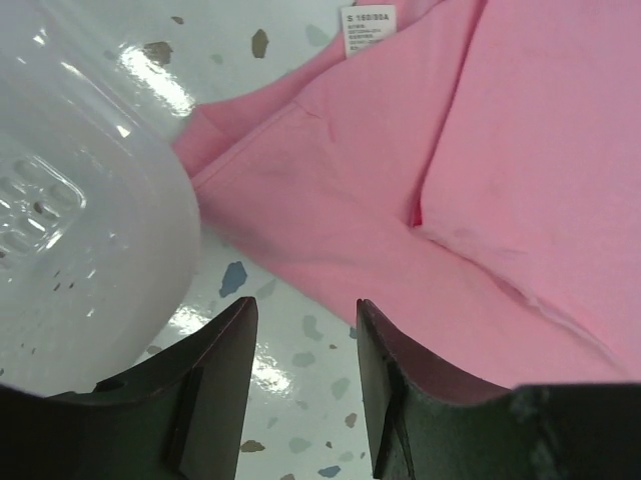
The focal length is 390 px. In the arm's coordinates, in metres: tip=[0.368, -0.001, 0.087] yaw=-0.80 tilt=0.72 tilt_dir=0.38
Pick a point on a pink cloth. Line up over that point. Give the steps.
Pink cloth: pixel (312, 187)
Where the gripper would land: (266, 262)
Gap right in the image ≈ 0.026 m
Gap up in the image ≈ 0.041 m
Image right, in the arm's axes = (cos(yaw), sin(yaw)) = (cos(-0.80), sin(-0.80)) = (0.697, -0.717)
Image up, in the arm's axes = (-sin(yaw), cos(yaw)) = (0.717, 0.697)
Move = gap right × image right + gap up × image up = 0.026 × (0.697, -0.717) + 0.041 × (0.717, 0.697) = (0.048, 0.010) m
Goal = tip + move = (0.368, -0.001) + (0.048, 0.010) = (0.416, 0.009) m
Length of the move = √(0.048² + 0.010²) = 0.049 m
Lined up to begin with (within 0.02 m)? 0.049 ≥ 0.02, so no
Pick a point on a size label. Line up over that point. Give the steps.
Size label: pixel (368, 24)
Where the gripper would land: (266, 262)
Gap right in the image ≈ 0.058 m
Gap up in the image ≈ 0.130 m
Image right, in the arm's axes = (cos(yaw), sin(yaw)) = (cos(-0.80), sin(-0.80)) = (0.697, -0.717)
Image up, in the arm's axes = (-sin(yaw), cos(yaw)) = (0.717, 0.697)
Move = gap right × image right + gap up × image up = 0.058 × (0.697, -0.717) + 0.130 × (0.717, 0.697) = (0.134, 0.049) m
Goal = tip + move = (0.368, -0.001) + (0.134, 0.049) = (0.502, 0.048) m
Length of the move = √(0.134² + 0.049²) = 0.143 m
Lined up to begin with (within 0.02 m)? 0.143 ≥ 0.02, so no
